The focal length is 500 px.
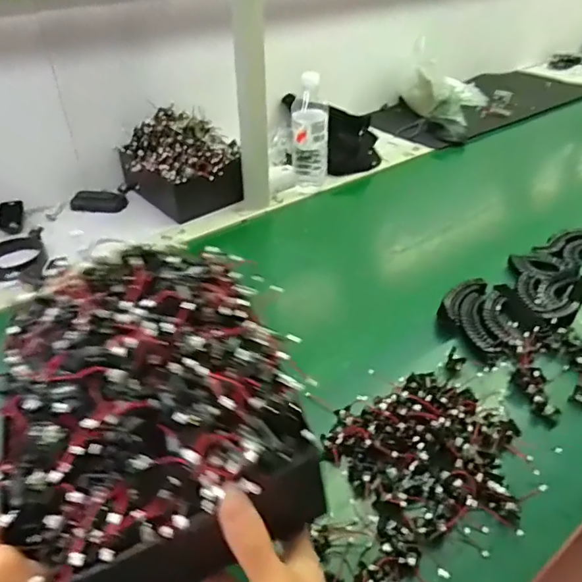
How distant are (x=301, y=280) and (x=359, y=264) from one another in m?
0.14

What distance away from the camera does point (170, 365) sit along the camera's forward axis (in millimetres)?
334

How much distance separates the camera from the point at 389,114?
1424mm

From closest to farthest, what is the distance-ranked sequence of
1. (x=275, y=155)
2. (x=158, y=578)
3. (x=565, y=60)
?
1. (x=158, y=578)
2. (x=275, y=155)
3. (x=565, y=60)

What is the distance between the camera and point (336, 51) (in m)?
1.26

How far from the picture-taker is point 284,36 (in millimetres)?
1138

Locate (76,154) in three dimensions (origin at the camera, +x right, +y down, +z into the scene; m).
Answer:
(-0.425, -0.271, 0.997)

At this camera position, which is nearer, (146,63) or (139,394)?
(139,394)

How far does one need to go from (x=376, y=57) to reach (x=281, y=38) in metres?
0.33

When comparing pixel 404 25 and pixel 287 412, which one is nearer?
pixel 287 412

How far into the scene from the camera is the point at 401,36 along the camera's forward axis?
1.35 meters

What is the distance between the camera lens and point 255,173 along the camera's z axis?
952mm

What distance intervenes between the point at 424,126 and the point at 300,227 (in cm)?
55.2

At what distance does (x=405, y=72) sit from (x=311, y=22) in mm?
388

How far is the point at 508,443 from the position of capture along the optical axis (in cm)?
56.2

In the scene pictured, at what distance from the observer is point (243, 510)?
0.28 metres

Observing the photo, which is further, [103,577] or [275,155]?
[275,155]

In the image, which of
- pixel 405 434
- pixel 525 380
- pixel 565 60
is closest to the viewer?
pixel 405 434

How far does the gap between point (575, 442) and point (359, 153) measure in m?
0.71

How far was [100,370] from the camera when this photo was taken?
1.013 ft

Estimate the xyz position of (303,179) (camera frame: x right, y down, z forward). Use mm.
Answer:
(26, -230, 1033)

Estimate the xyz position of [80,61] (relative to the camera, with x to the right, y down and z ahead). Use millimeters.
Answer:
(-380, -415, 908)

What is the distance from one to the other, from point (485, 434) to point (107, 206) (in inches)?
31.42
